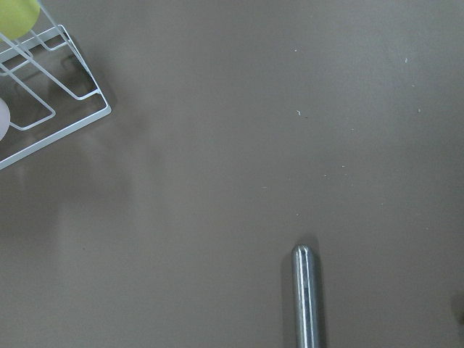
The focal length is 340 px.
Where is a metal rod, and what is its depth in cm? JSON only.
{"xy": [303, 259], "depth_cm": 36.2}
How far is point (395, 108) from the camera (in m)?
0.422
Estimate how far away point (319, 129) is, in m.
0.411
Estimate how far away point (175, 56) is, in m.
0.422
